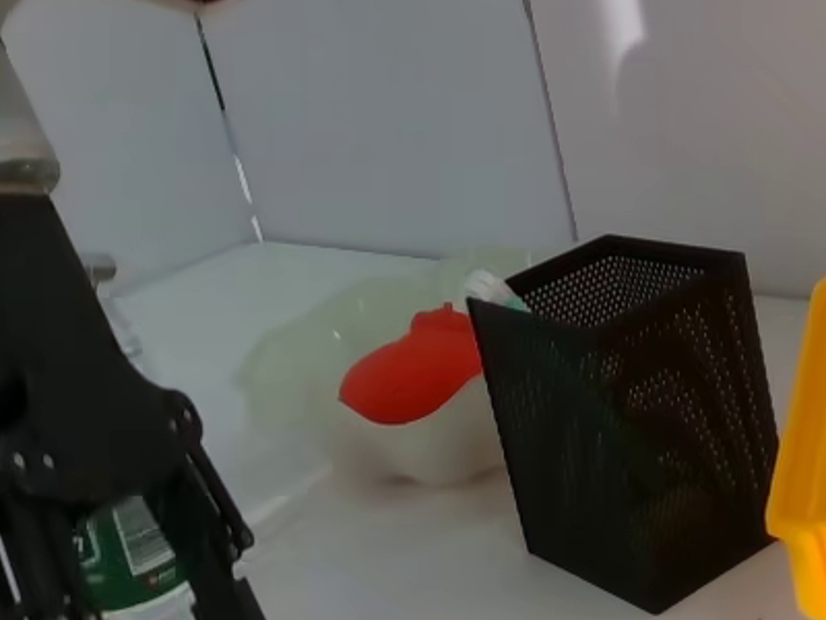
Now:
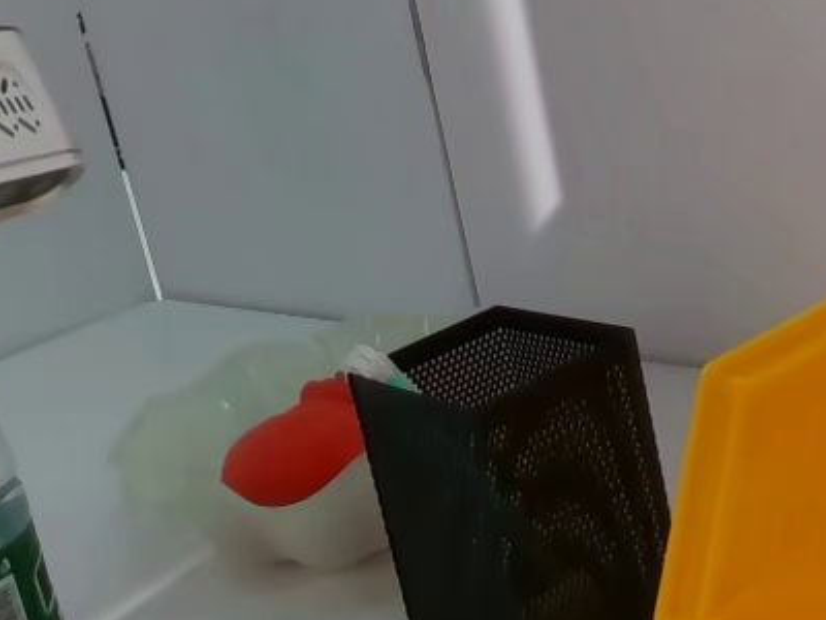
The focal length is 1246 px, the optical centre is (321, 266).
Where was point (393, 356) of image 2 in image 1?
[509, 281]
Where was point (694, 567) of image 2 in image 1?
[805, 470]
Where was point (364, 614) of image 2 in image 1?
[479, 525]
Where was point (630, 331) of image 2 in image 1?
[740, 255]
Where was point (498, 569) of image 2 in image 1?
[613, 477]
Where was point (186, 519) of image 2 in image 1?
[309, 438]
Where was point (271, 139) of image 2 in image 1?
[372, 80]
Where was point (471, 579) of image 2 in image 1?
[586, 488]
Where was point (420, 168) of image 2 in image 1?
[521, 106]
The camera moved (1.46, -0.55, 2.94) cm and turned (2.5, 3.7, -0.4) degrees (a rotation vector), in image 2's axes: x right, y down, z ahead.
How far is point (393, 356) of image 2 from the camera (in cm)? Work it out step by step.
Same point in image 1: (509, 281)
Lens distortion: small
Without the rotation = (509, 281) rotated by (-2.5, -3.7, 0.4) degrees = (427, 336)
Disparity in x = 427 − 393 = 34 px
Pixels from centre = 427 − 321 = 106 px
Depth = (focal length × move right − pixels from centre × move ahead) / disparity = (1246 × 1.46 − 106 × 2.94) / 34 = (1819.16 − 311.64) / 34 = 1507.52 / 34 = 44.3 cm
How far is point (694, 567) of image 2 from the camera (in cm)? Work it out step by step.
Same point in image 1: (805, 470)
Lens distortion: small
Without the rotation = (805, 470) rotated by (-2.5, -3.7, 0.4) degrees = (716, 524)
Disparity in y = 524 − 567 = -43 px
Pixels from centre = 524 − 266 = 258 px
Depth = (focal length × move down − pixels from centre × move ahead) / disparity = (1246 × (-0.55) − 258 × 2.94) / (-43) = (-685.3 − 758.52) / (-43) = -1443.82 / (-43) = 33.6 cm
